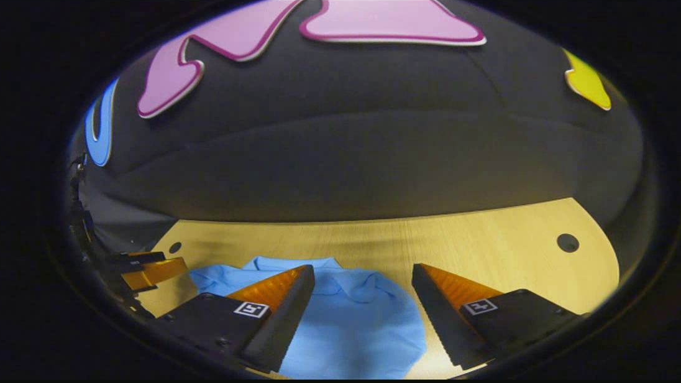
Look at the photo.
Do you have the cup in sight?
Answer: no
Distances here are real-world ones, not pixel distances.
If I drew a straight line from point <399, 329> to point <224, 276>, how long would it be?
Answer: about 31.4 centimeters
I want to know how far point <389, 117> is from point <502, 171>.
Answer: about 19.6 centimeters
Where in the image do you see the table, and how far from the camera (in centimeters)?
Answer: <489, 242>, 22.3 centimeters
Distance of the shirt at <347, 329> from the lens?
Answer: about 16.8 centimeters
